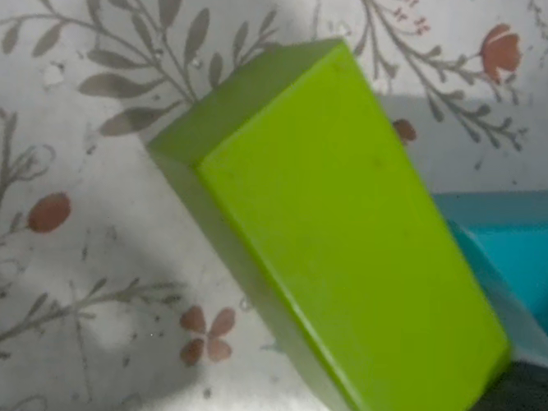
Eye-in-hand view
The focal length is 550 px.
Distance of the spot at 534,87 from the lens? approximately 13.5 centimeters
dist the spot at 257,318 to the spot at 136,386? approximately 2.6 centimeters
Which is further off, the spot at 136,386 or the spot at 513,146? the spot at 513,146
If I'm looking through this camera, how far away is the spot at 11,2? approximately 8.2 centimeters
